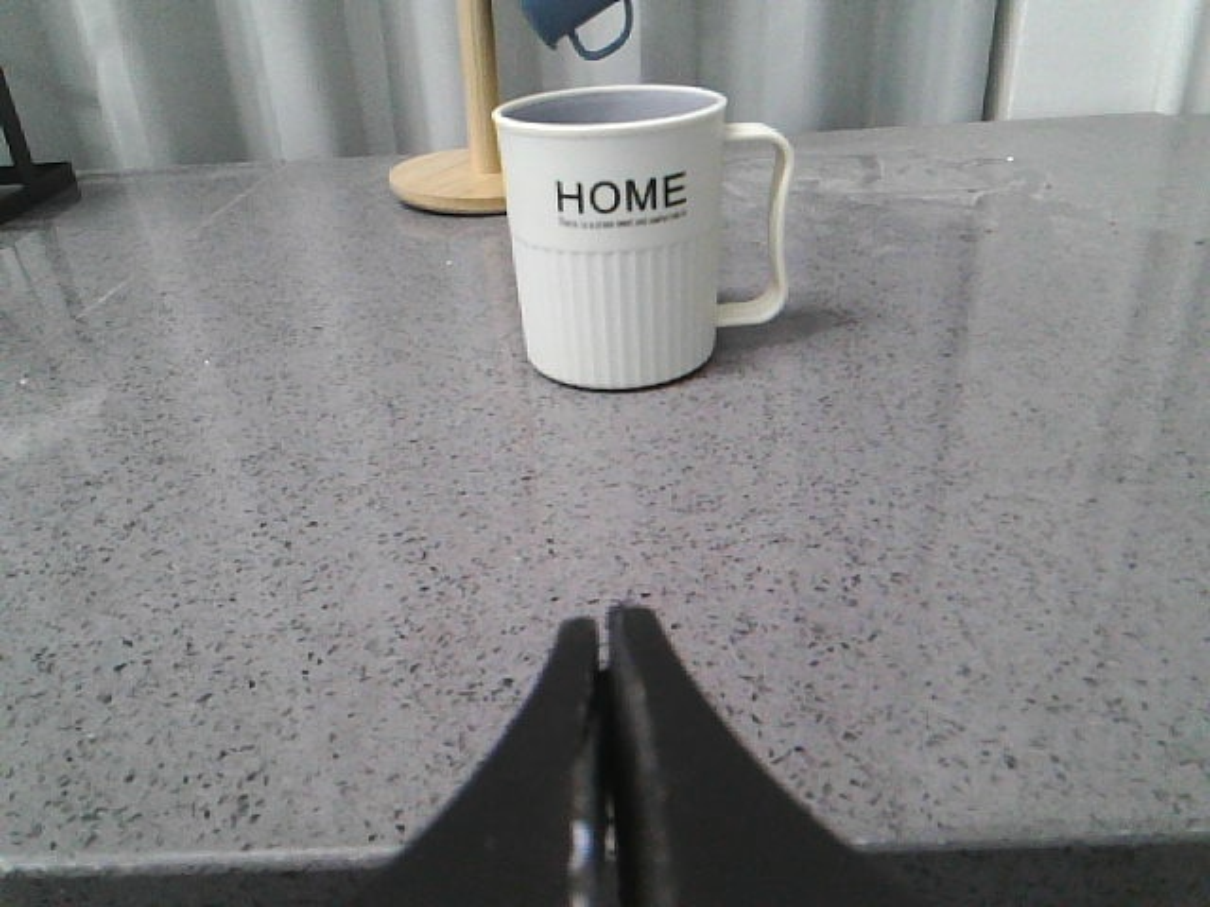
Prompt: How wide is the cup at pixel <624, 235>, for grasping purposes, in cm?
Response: about 11 centimetres

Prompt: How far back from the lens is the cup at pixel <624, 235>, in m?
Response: about 0.32 metres

